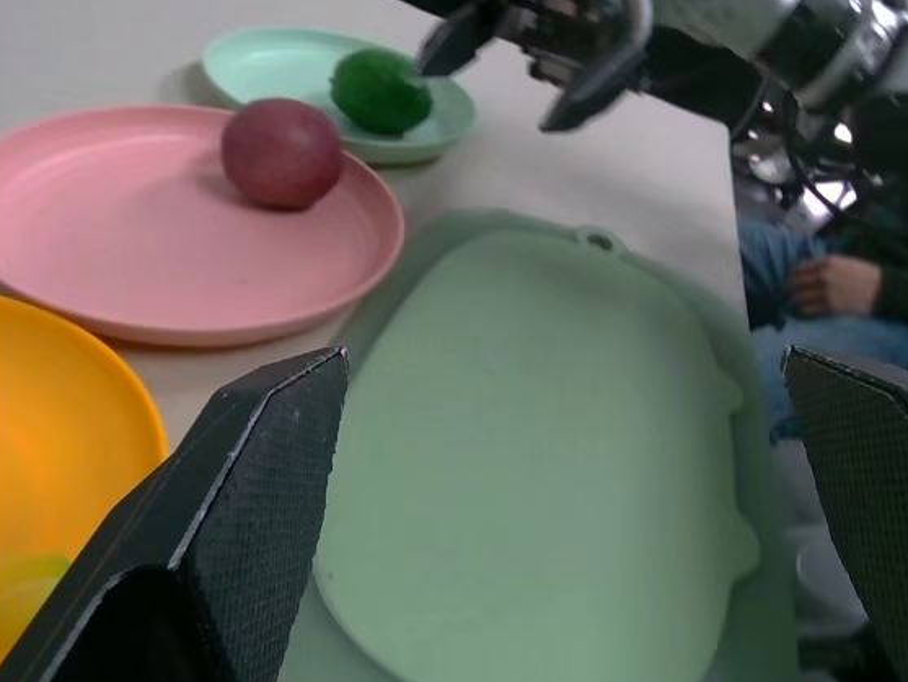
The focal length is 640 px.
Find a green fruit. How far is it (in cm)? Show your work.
Position in the image: (380, 90)
Edges: (351, 54), (408, 128)
Size in pixels = √((408 - 351)² + (128 - 54)²) = 93 px
Physical size ≈ 6.0 cm
Distance = focal length · physical size / size in pixels = 640 · 6.0 / 93 = 41.3 cm
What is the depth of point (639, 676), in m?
0.204
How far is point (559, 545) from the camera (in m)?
0.235
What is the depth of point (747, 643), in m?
0.225
